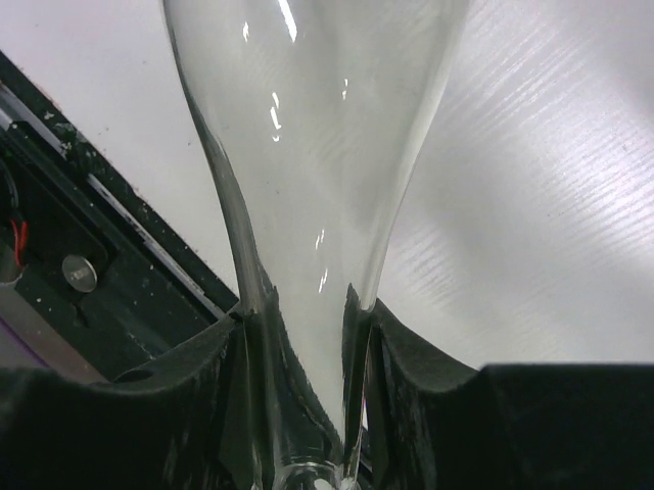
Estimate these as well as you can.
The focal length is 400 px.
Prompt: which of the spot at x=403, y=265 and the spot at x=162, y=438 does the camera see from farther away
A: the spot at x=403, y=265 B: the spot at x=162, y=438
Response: A

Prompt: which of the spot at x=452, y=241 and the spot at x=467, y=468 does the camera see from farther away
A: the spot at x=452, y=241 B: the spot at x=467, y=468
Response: A

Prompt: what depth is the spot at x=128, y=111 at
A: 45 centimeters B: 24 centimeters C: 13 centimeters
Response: B

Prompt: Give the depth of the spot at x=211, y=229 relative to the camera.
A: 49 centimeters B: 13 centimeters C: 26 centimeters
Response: C

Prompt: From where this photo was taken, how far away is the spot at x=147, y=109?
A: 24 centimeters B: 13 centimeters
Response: A

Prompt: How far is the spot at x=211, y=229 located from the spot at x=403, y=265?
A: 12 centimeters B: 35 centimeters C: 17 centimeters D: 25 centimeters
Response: A

